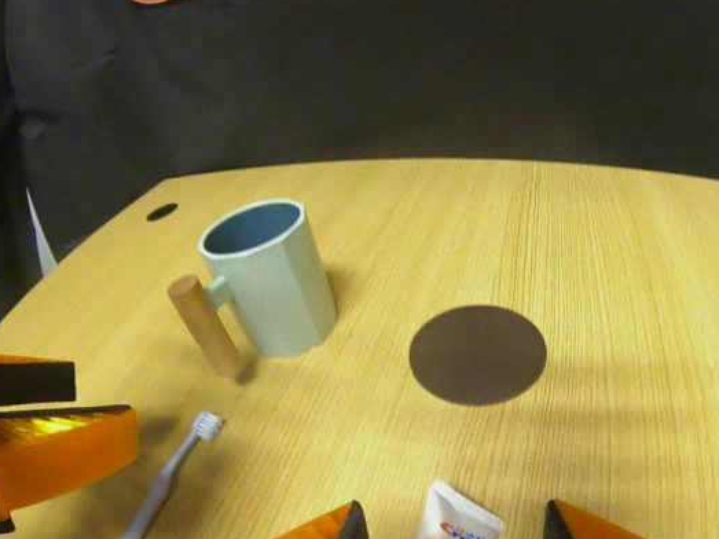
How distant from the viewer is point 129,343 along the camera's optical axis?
39.6 centimetres

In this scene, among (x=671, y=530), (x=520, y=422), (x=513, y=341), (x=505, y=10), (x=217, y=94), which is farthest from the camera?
(x=217, y=94)

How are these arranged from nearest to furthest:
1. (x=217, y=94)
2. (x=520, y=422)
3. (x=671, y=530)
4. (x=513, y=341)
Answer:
1. (x=671, y=530)
2. (x=520, y=422)
3. (x=513, y=341)
4. (x=217, y=94)

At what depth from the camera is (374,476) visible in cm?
22.9

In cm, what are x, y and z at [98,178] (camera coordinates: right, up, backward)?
(-53.5, 22.2, -76.2)

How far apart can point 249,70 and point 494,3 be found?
344 millimetres

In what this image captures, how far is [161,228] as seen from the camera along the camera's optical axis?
1.985 ft

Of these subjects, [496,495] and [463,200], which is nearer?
[496,495]

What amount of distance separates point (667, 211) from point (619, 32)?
0.774ft

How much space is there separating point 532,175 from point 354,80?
268 mm

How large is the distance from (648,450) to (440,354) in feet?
0.511

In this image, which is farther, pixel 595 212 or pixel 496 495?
pixel 595 212

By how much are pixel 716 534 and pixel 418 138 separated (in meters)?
0.578

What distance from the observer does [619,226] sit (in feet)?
1.237

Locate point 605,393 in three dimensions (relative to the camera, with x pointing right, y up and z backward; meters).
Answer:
(0.153, -0.087, -0.234)

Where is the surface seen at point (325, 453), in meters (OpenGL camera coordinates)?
(-0.025, -0.127, -0.251)

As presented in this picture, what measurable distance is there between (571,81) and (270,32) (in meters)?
0.389

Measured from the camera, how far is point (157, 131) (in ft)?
2.349

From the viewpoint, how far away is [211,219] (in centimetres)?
57.9

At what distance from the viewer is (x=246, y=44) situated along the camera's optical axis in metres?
0.533

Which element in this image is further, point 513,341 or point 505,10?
point 505,10

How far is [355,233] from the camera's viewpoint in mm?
451

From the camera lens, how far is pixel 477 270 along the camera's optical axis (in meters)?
0.361
